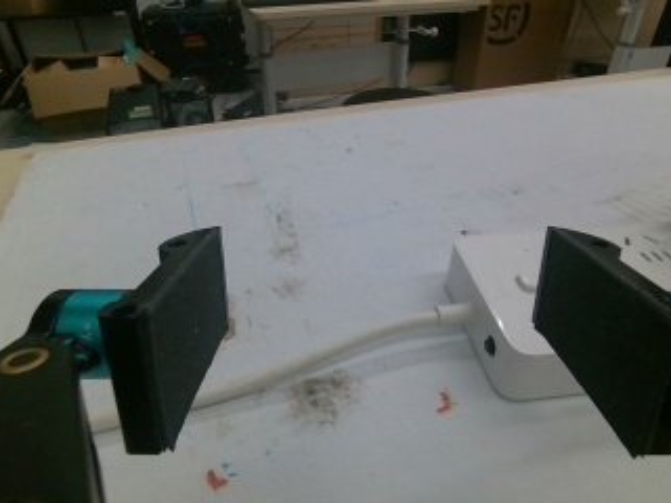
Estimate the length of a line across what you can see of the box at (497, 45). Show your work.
Actual size ≈ 57.6 cm
Opposite edges: (458, 45), (563, 45)
Size in the image = 563 - 458 = 105 px
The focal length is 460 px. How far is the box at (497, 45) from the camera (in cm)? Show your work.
Depth = focal length * actual size / size in the image = 460 * 57.6 / 105 = 252.3 cm
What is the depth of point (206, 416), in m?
0.195
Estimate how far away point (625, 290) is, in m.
0.078
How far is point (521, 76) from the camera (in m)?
2.594
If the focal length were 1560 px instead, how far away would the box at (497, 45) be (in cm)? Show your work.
Depth = focal length * actual size / size in the image = 1560 * 57.6 / 105 = 855.8 cm
